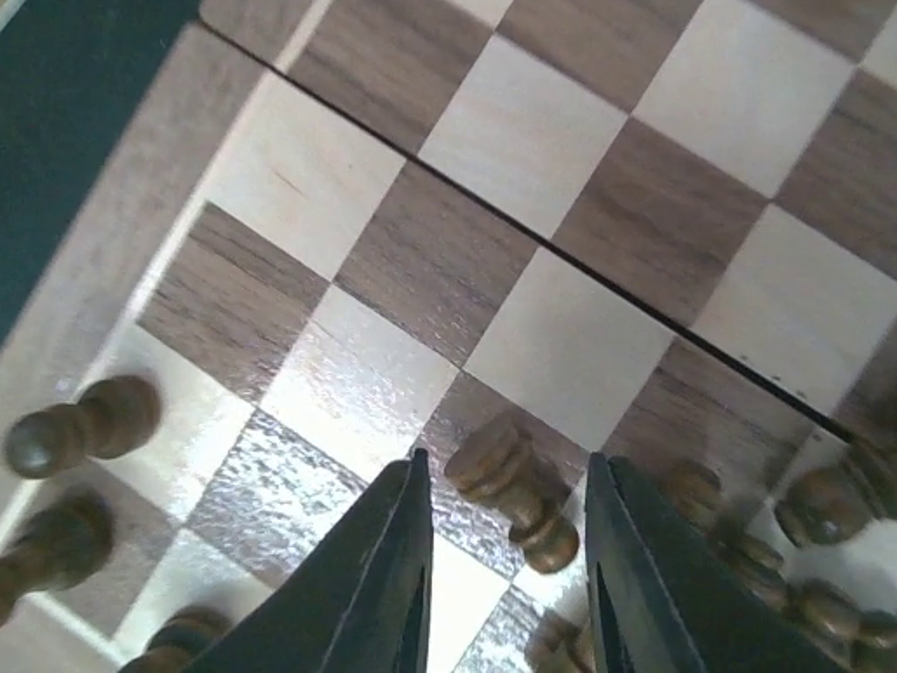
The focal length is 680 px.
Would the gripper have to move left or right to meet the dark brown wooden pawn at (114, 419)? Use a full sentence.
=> Measured against the claw, the dark brown wooden pawn at (114, 419) lies left.
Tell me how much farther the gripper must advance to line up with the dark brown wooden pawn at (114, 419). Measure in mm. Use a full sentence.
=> In the gripper's forward direction, the gap from the tips to the dark brown wooden pawn at (114, 419) measures 29mm.
